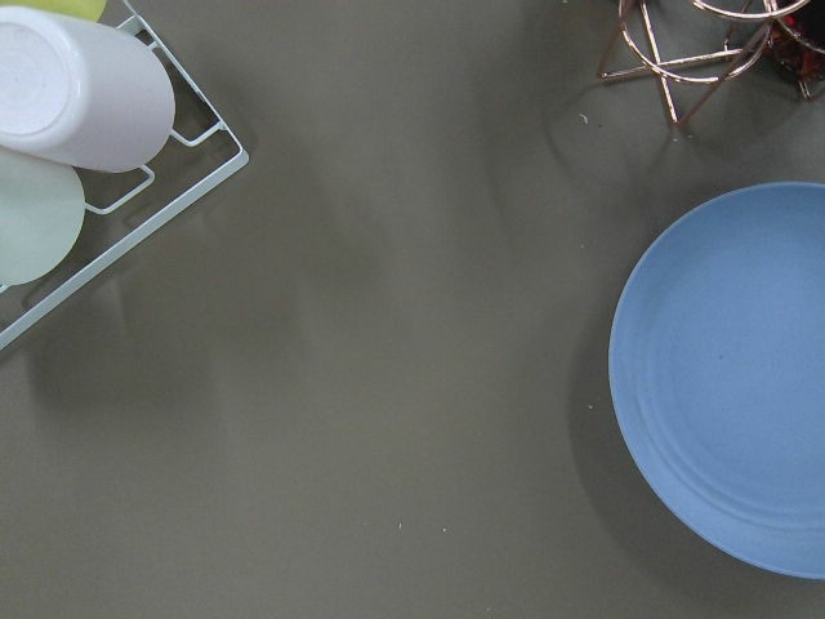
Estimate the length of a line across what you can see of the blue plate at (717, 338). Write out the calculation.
True size ≈ 20.4 cm
Opposite edges: (717, 197), (717, 546)
Size in pixels = 546 − 197 = 349 px
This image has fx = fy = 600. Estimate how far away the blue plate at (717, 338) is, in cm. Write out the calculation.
Depth = focal length × true size ÷ size in pixels = 600 × 20.4 ÷ 349 = 35.1 cm
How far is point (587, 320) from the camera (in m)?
0.379
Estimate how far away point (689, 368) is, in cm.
36.8
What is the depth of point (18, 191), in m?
0.281
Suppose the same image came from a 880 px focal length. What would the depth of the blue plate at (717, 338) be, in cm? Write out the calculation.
Depth = focal length × true size ÷ size in pixels = 880 × 20.4 ÷ 349 = 51.4 cm
